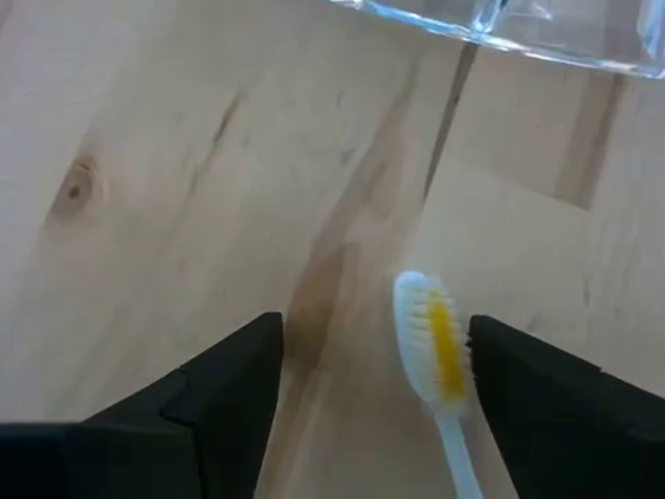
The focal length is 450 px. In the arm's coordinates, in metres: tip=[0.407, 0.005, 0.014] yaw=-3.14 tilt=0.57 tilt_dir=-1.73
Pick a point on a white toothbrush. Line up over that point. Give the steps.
White toothbrush: at (432, 340)
Where the gripper would land: (373, 332)
Error right in the image ≈ 0.015 m
Error up in the image ≈ -0.002 m
Image right, in the arm's axes = (cos(yaw), sin(yaw)) = (cos(-3.14), sin(-3.14)) = (-1.000, -0.002)
Image up, in the arm's axes = (-sin(yaw), cos(yaw)) = (0.002, -1.000)
Move = error right * image right + error up * image up = 0.015 * (-1.000, -0.002) + (-0.002) * (0.002, -1.000) = (-0.015, 0.002) m
New position = tip + move = (0.407, 0.005) + (-0.015, 0.002) = (0.392, 0.007) m
Length of the move = sqrt((-0.015)^2 + 0.002^2) = 0.015 m
Lined up to begin with (within 0.02 m)? 0.015 < 0.02, so yes
